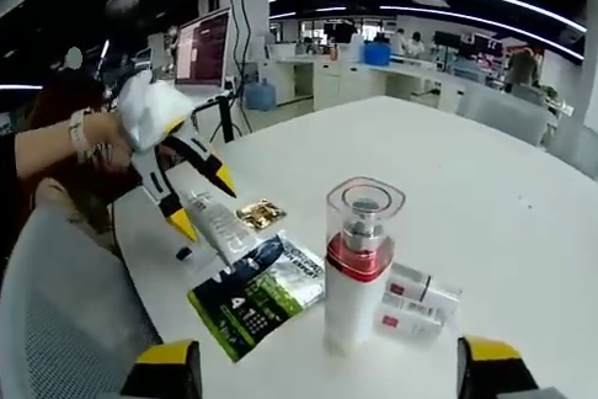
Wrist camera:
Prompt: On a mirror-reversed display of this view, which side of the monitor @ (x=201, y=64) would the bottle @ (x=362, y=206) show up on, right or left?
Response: Left

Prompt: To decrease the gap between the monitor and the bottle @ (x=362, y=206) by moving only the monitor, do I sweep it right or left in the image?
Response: Right

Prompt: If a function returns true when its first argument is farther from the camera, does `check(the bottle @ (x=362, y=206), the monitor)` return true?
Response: No

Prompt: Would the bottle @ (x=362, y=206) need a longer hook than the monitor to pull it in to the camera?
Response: No

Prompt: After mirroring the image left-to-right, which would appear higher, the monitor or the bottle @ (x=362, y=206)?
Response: The monitor

